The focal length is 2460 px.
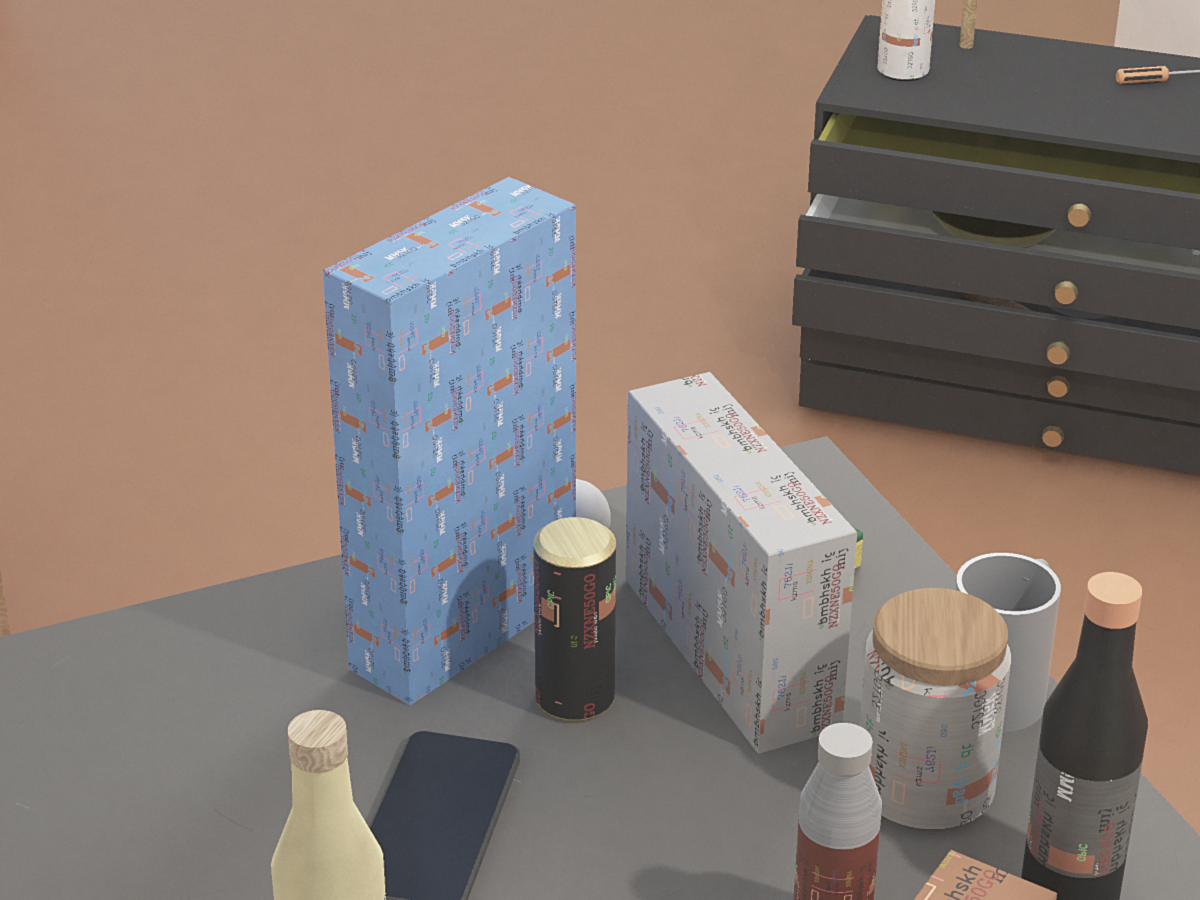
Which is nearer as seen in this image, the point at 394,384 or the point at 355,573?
the point at 394,384

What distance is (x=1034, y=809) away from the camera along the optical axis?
145.5 cm

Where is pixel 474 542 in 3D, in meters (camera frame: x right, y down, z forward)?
(-0.083, 0.061, 1.631)

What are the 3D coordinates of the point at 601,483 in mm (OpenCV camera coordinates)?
(2, 43, 3124)

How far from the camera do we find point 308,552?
2.997 metres

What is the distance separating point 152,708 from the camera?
164.2 cm

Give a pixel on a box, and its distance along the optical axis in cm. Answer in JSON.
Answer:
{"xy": [738, 560], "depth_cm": 156.2}

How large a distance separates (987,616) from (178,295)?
7.215ft

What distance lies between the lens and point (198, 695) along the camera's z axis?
5.424 ft

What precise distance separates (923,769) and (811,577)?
5.41 inches

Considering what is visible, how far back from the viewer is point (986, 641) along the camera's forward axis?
1.492 meters

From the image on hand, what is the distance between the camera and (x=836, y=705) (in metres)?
1.611

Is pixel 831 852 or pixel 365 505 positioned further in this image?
pixel 365 505

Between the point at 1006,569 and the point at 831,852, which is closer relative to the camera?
the point at 831,852

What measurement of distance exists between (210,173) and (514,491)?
2307 millimetres

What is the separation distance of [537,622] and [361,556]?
123mm

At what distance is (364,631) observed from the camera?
1.643m

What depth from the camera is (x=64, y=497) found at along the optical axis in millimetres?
3094
